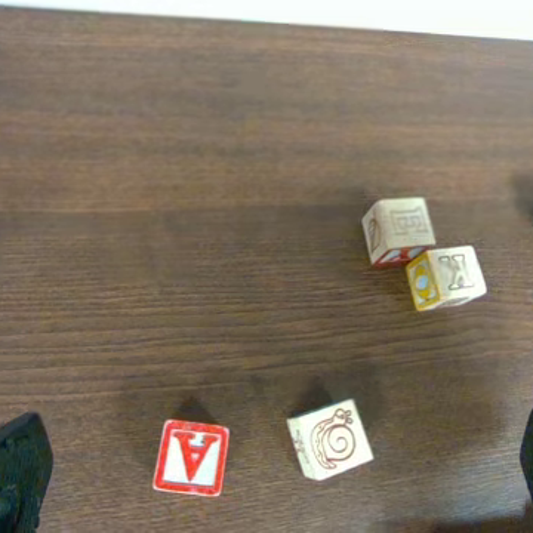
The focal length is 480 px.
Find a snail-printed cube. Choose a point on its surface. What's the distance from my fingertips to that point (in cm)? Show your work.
Where the fingertips would meet: pixel (284, 437), depth ≈ 9.5 cm
Snail-printed cube: pixel (329, 438), depth ≈ 23.1 cm
Ahead = object depth - fingertip depth = 23.1 - 9.5 = 13.6 cm
Right of the fingertips ≈ 2.0 cm
Down from the fingertips ≈ 4.9 cm
Distance = sqrt(ahead^2 + right^2 + down^2) = sqrt(13.6^2 + 2.0^2 + 4.9^2) = 14.6 cm
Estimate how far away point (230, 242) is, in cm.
28.7
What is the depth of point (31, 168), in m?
0.277
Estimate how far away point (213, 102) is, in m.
0.317
